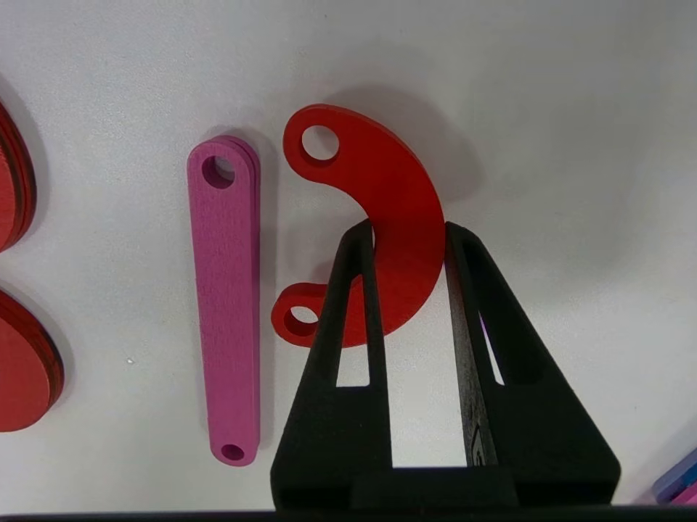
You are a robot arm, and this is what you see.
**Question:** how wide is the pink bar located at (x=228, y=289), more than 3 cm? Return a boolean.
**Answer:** false

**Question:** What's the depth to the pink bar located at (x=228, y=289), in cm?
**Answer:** 14.4 cm

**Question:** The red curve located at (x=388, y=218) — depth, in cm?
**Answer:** 12.1 cm

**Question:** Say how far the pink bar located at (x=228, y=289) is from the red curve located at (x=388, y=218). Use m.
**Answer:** 0.057 m

